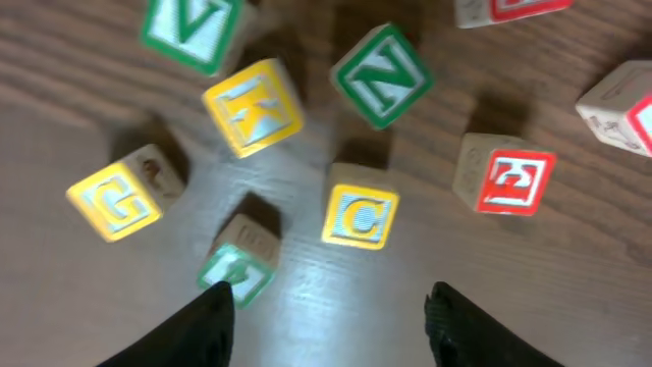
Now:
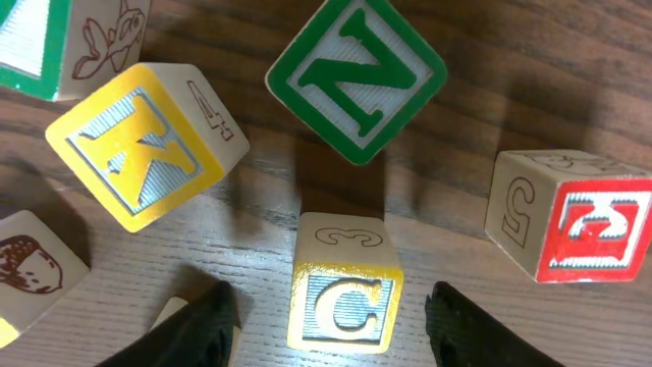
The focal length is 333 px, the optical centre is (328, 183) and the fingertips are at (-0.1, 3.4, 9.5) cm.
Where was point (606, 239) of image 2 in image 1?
[518, 187]
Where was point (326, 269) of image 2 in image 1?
[352, 191]
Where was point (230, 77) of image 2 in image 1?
[299, 70]
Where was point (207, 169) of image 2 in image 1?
[293, 123]
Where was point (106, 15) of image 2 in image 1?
[241, 28]
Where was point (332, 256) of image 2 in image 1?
[356, 184]
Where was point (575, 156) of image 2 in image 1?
[510, 139]
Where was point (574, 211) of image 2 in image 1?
[500, 169]
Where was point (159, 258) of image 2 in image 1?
[233, 185]
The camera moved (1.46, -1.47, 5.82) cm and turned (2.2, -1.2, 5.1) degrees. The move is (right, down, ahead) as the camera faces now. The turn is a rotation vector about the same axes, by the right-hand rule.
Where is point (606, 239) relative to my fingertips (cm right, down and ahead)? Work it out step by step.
In image 1: (518, 187)
Lens distortion: small
Without the rotation = (518, 187) rotated by (-2.2, 1.2, -5.1) degrees = (528, 182)
Parallax in x = 528 - 606 = -78 px
Pixels from centre = 528 - 328 = 200 px
Depth = (focal length * move right - pixels from centre * move ahead) / parallax = (333 * 1.46 - 200 * 5.82) / (-78) = (486.18 - 1164) / (-78) = -677.82 / (-78) = 8.7 cm
Right of the camera = (x - centre x) * depth / focal length = (606 - 328) * 8.7 / 333 = 7.3 cm
Down from the camera = (y - centre y) * depth / focal length = (239 - 183) * 8.7 / 333 = 1.5 cm
From the fingertips = (right, down, depth) - fingertips = (7.3, 1.5, 8.7) - (-0.1, 3.4, 9.5) = (7.4, -1.9, -0.8) cm
Between the fingers? no
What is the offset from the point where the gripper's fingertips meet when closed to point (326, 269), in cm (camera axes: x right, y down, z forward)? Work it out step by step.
In image 1: (352, 191)
Lens distortion: small
Without the rotation = (352, 191) rotated by (-2.2, 1.2, -5.1) degrees = (360, 201)
Parallax in y = 201 - 269 = -68 px
Pixels from centre = 201 - 183 = 18 px
Depth = (focal length * move down - pixels from centre * move ahead) / parallax = (333 * (-1.47) - 18 * 5.82) / (-68) = (-489.51 - 104.76) / (-68) = -594.27 / (-68) = 8.7 cm
Right of the camera = (x - centre x) * depth / focal length = (326 - 328) * 8.7 / 333 = -0.1 cm
Down from the camera = (y - centre y) * depth / focal length = (269 - 183) * 8.7 / 333 = 2.2 cm
From the fingertips = (right, down, depth) - fingertips = (-0.1, 2.2, 8.7) - (-0.1, 3.4, 9.5) = (0.0, -1.2, -0.8) cm
Between the fingers? maybe
